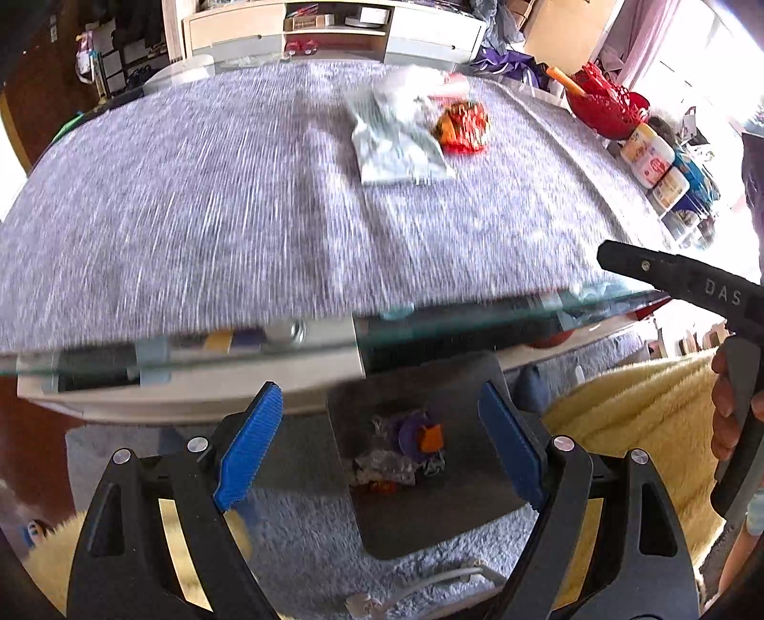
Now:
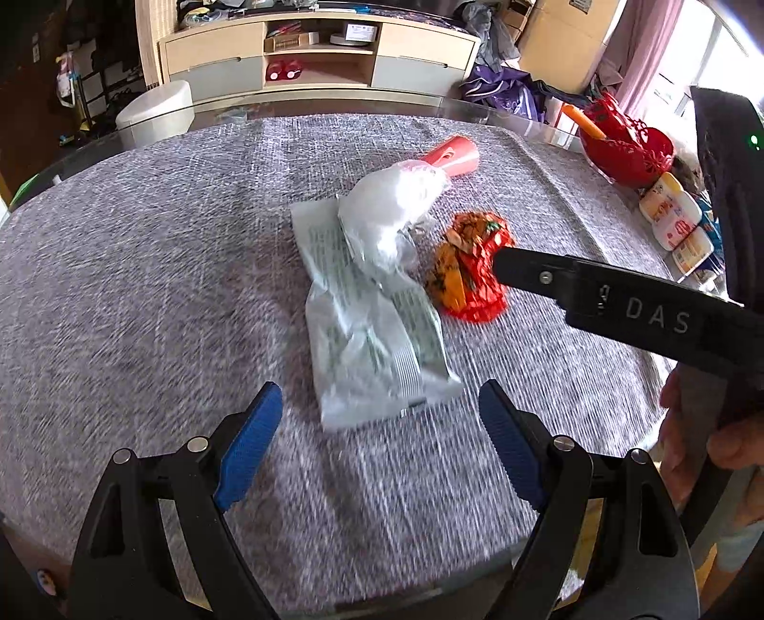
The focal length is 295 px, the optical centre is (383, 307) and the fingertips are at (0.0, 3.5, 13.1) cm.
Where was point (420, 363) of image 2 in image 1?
[427, 160]
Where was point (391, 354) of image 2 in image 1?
[408, 152]
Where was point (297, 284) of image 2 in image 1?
[344, 130]
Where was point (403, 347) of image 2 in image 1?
[416, 151]
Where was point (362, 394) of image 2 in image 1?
[389, 169]
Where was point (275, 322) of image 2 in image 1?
[331, 141]
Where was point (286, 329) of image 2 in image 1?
[338, 145]
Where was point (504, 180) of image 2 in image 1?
[490, 107]
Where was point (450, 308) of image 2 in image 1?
[446, 142]
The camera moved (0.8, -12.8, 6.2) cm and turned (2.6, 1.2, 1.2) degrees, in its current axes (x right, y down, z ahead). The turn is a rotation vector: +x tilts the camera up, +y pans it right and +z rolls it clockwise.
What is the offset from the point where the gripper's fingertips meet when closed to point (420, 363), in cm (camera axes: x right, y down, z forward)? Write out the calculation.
Same point in image 1: (427, 160)
Lens distortion: too large to triangulate
Depth ≈ 14.0 cm
Right of the camera = (x − centre x) × depth ÷ focal length = (420 − 383) × 14.0 ÷ 295 = 1.8 cm
Down from the camera = (y − centre y) × depth ÷ focal length = (363 − 307) × 14.0 ÷ 295 = 2.7 cm
From the fingertips = (right, down, depth) − fingertips = (1.8, 2.7, 14.0) − (0.0, 3.5, 13.1) = (1.8, -0.8, 0.9) cm
Is that point where the fingertips would close? maybe
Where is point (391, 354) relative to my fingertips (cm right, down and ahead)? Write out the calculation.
Same point in image 1: (408, 152)
Lens distortion: too large to triangulate
Depth ≈ 13.9 cm
Right of the camera = (x − centre x) × depth ÷ focal length = (391 − 383) × 13.9 ÷ 295 = 0.4 cm
Down from the camera = (y − centre y) × depth ÷ focal length = (354 − 307) × 13.9 ÷ 295 = 2.2 cm
From the fingertips = (right, down, depth) − fingertips = (0.4, 2.2, 13.9) − (0.0, 3.5, 13.1) = (0.4, -1.3, 0.8) cm
Is that point where the fingertips would close? maybe
